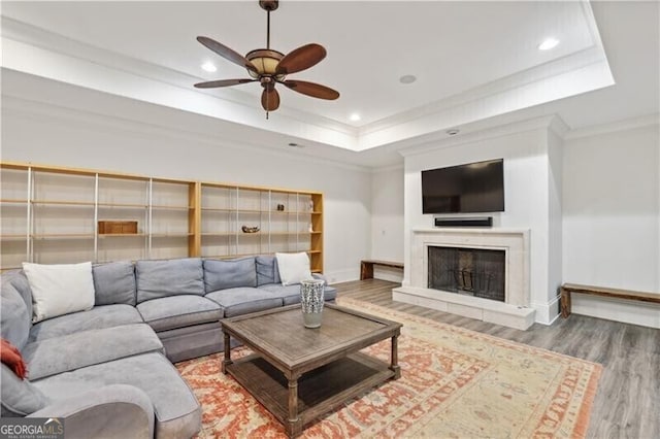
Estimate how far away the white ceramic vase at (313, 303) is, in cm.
253.3
